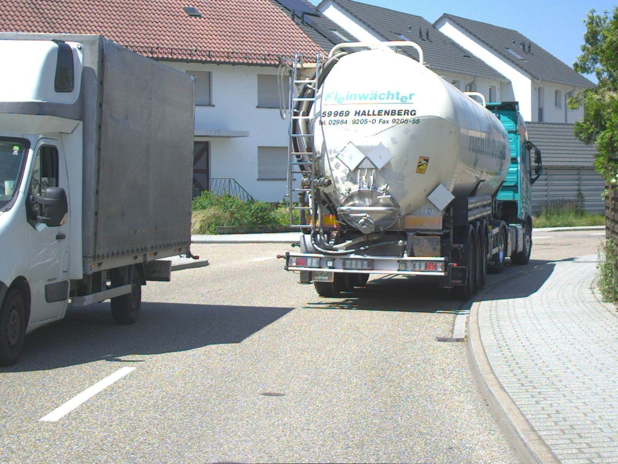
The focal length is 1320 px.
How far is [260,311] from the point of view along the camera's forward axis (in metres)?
18.5

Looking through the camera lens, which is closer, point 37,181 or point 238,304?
point 37,181

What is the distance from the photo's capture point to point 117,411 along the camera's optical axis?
9703 mm

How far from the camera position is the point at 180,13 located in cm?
5067

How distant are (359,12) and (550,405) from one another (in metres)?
66.8

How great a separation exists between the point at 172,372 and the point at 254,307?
24.0ft

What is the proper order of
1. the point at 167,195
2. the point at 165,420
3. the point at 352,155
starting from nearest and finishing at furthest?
the point at 165,420, the point at 167,195, the point at 352,155

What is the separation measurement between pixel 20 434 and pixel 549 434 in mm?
3430

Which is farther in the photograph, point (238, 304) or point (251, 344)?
point (238, 304)

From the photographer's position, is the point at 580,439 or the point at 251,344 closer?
the point at 580,439

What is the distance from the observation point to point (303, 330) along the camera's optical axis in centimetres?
1598

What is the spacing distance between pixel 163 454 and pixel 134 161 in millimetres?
6624

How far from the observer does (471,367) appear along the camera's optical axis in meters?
12.8

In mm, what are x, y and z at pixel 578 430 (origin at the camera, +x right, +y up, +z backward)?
(1719, -1258, -8460)

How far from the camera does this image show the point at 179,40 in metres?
48.7

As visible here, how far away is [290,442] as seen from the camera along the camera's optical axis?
8.60 m

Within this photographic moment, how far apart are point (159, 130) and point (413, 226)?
4999mm

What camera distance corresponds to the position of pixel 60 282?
42.0 ft

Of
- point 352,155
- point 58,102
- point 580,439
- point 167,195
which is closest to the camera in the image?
point 580,439

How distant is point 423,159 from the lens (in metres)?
18.5

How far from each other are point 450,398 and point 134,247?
5194 mm

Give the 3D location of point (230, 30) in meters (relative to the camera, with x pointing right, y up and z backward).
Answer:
(-3.01, 7.70, -51.02)

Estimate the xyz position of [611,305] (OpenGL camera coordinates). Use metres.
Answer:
(4.08, -0.99, -17.87)
